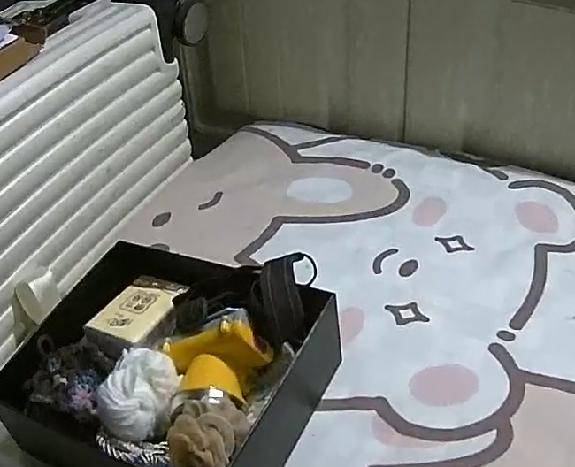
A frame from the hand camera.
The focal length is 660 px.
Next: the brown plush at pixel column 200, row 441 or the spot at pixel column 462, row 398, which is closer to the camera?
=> brown plush at pixel column 200, row 441
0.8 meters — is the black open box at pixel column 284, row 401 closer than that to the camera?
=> yes
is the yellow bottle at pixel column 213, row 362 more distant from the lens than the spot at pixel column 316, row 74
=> no
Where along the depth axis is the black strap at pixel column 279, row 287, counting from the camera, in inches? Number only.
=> 16.6
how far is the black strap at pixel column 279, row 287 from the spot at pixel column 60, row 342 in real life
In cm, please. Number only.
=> 18.2
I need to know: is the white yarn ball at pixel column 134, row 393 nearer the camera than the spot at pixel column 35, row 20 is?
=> yes
